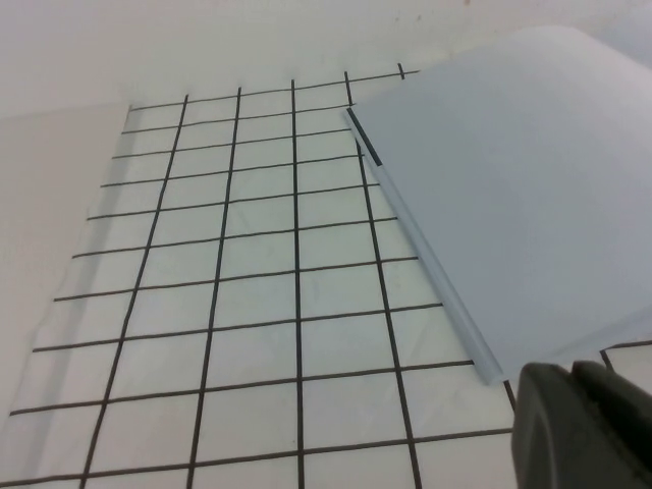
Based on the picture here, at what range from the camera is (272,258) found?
41.5 cm

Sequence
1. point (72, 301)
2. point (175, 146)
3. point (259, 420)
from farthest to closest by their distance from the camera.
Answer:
1. point (175, 146)
2. point (72, 301)
3. point (259, 420)

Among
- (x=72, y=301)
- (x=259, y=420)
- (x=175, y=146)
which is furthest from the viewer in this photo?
(x=175, y=146)

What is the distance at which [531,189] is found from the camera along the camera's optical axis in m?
0.41

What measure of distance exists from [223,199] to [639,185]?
0.29 meters

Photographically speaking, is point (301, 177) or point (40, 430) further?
point (301, 177)

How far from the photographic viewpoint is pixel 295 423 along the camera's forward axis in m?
0.31

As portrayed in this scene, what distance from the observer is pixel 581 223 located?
37.6 cm

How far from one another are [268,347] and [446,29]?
390 mm

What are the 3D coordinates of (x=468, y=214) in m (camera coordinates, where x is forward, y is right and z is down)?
(0.410, 0.097, -0.025)

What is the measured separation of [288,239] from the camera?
427 mm

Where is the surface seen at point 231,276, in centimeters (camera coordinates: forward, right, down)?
(40.6, -6.0, 1.6)

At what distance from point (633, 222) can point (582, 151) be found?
0.07 metres

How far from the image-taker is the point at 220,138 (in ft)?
1.80

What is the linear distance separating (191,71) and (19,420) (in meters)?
0.38

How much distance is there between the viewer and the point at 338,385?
32.8 centimetres

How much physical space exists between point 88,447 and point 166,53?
40.0 centimetres

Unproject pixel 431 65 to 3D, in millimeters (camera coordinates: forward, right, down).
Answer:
(604, 107, -183)

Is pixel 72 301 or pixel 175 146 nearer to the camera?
pixel 72 301

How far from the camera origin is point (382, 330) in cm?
35.3

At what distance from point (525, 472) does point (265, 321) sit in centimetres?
27.4

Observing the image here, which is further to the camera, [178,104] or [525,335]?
[178,104]

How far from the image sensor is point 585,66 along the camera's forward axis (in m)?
0.49
